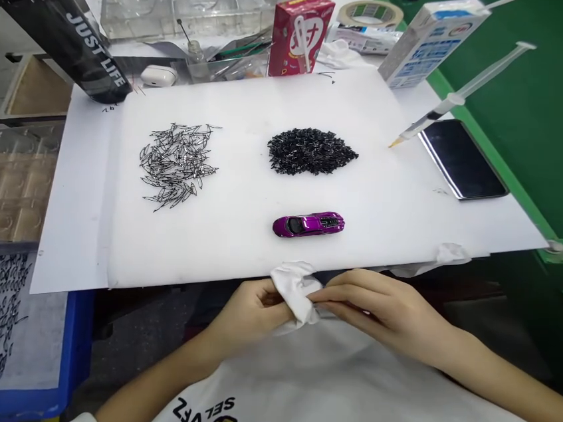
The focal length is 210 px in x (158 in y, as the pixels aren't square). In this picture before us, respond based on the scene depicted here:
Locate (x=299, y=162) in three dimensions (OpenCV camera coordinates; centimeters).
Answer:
(2.1, -8.2, 27.6)

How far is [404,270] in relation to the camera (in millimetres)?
313

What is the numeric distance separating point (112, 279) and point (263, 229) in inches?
7.35

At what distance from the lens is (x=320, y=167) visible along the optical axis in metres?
0.280

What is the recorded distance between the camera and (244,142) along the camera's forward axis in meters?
0.283

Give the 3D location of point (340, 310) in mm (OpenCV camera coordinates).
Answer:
(49, 116, 202)

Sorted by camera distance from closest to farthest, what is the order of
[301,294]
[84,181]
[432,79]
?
[301,294] < [84,181] < [432,79]

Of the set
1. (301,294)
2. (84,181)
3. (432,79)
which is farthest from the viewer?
(432,79)

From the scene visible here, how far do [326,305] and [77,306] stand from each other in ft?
1.292

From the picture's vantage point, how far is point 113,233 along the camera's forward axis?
0.707 feet

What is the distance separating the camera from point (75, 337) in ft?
0.917

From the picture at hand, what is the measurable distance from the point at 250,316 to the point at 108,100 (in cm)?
46.9

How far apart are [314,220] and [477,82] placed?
21.6 cm

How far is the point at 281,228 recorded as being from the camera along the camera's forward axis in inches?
9.39

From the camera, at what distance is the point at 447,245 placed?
0.871 ft

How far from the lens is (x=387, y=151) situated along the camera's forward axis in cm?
30.9

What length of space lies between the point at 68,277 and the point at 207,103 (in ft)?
1.211

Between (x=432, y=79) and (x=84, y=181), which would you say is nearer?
(x=84, y=181)

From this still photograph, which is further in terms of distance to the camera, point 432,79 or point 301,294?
point 432,79

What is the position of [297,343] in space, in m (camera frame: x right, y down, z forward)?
(0.016, 0.215, 0.270)

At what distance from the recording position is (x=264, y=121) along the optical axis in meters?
0.302

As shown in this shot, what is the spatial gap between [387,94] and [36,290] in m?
0.594
